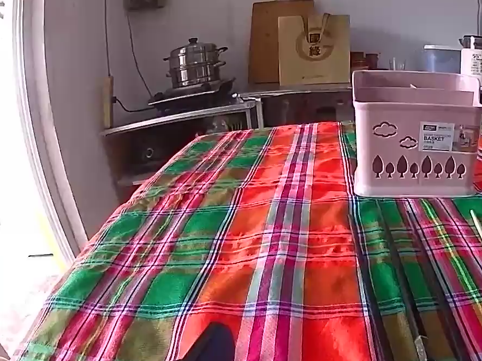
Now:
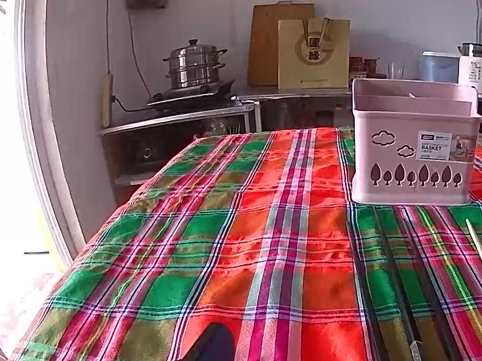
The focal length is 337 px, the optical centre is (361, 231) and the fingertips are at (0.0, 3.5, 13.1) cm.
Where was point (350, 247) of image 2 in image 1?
[352, 241]
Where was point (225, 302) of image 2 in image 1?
[224, 299]
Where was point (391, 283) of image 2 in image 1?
[395, 277]
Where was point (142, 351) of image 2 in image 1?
[141, 350]
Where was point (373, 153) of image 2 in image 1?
[374, 145]
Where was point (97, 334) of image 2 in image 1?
[96, 333]
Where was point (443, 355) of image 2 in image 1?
[449, 350]
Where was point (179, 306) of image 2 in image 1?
[179, 304]
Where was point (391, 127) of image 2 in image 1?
[393, 118]
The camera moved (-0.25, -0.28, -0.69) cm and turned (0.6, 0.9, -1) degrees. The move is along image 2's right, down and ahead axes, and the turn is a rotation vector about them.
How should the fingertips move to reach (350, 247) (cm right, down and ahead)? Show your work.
Match in image 1: (352, 241)
Lens distortion: small
Without the rotation = (352, 241) rotated by (-0.6, -0.9, 1) degrees = (346, 244)
Disparity in x = 346 − 350 = -4 px, too small to triangulate
Depth by eye ≈ 31.3 cm
Right of the camera = (x − centre x) × depth ÷ focal length = (350 − 361) × 31.3 ÷ 337 = -1.0 cm
Down from the camera = (y − centre y) × depth ÷ focal length = (247 − 231) × 31.3 ÷ 337 = 1.5 cm
From the fingertips = (right, down, depth) − fingertips = (-1.0, 1.5, 31.3) − (0.0, 3.5, 13.1) = (-1.0, -2.0, 18.2) cm
Between the fingers? no
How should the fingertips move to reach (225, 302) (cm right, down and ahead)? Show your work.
Match in image 1: (224, 299)
Lens distortion: too large to triangulate
Depth by eye ≈ 23.7 cm
Right of the camera ≈ -10.4 cm
Down from the camera ≈ 5.4 cm
From the fingertips = (right, down, depth) − fingertips = (-10.4, 5.4, 23.7) − (0.0, 3.5, 13.1) = (-10.4, 1.9, 10.6) cm
Between the fingers? no
